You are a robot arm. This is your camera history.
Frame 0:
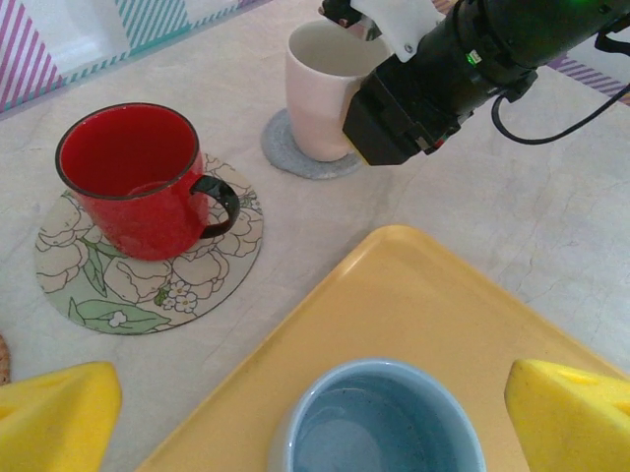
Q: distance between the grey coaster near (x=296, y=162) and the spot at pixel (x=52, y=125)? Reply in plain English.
The segment joining the grey coaster near (x=296, y=162) and the spot at pixel (x=52, y=125) has a length of 0.24 m.

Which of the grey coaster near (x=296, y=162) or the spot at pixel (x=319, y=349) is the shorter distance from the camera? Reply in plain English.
Of the two, the grey coaster near (x=296, y=162) and the spot at pixel (x=319, y=349), the one nearest the camera is the spot at pixel (x=319, y=349).

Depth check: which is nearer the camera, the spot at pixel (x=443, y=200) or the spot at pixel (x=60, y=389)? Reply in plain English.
In this photo, of the spot at pixel (x=443, y=200) and the spot at pixel (x=60, y=389), the one closer to the camera is the spot at pixel (x=60, y=389).

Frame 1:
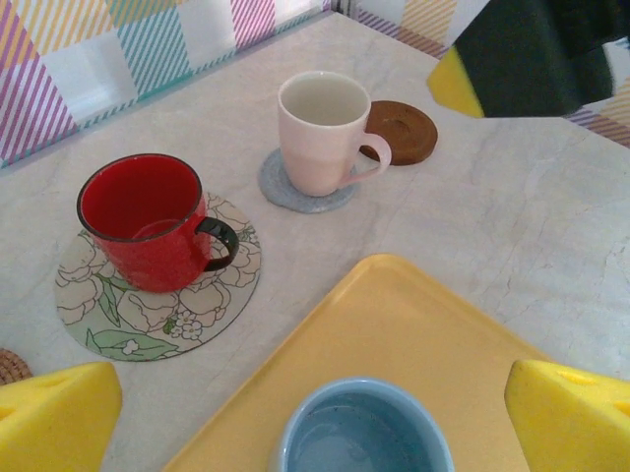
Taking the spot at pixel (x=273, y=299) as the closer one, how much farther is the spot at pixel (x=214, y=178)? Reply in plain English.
The depth of the spot at pixel (x=214, y=178) minus the depth of the spot at pixel (x=273, y=299) comes out to 0.08 m.

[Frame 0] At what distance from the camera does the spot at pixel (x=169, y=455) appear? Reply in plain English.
From where the picture was taken, the spot at pixel (x=169, y=455) is about 0.23 m away.

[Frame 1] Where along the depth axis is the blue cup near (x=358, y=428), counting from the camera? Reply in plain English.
The distance between the lens and the blue cup near (x=358, y=428) is 0.27 m.

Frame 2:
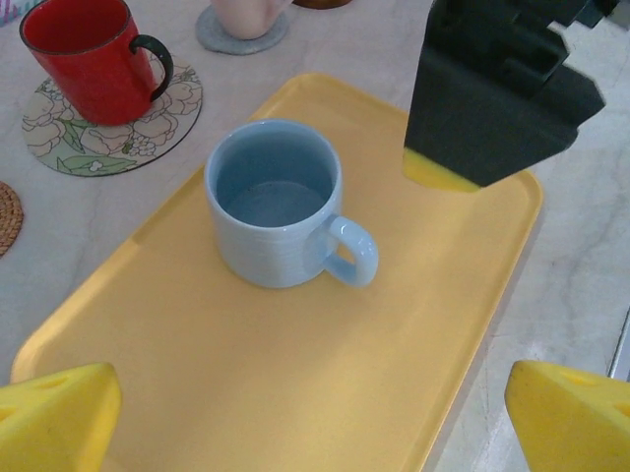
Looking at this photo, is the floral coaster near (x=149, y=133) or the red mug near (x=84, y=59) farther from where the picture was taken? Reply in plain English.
Out of the floral coaster near (x=149, y=133) and the red mug near (x=84, y=59), the one further from the camera is the floral coaster.

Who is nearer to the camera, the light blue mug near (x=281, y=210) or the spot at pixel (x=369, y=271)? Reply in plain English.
Between the light blue mug near (x=281, y=210) and the spot at pixel (x=369, y=271), the one that comes first in depth is the spot at pixel (x=369, y=271).

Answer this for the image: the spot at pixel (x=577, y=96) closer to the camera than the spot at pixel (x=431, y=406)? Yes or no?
yes

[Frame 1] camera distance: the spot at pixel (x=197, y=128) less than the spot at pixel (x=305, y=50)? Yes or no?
yes

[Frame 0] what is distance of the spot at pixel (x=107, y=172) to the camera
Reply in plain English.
Looking through the camera, the spot at pixel (x=107, y=172) is about 0.29 m away.

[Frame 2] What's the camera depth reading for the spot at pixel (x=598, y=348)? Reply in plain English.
The spot at pixel (x=598, y=348) lies at roughly 0.29 m from the camera.

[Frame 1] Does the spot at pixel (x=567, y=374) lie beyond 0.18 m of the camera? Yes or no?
no

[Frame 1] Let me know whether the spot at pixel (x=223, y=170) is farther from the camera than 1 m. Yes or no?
no

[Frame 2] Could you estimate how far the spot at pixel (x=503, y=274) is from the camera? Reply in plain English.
Measured from the camera, the spot at pixel (x=503, y=274) is 0.31 m away.

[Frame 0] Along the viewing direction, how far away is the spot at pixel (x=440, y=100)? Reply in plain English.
The depth of the spot at pixel (x=440, y=100) is 0.24 m.

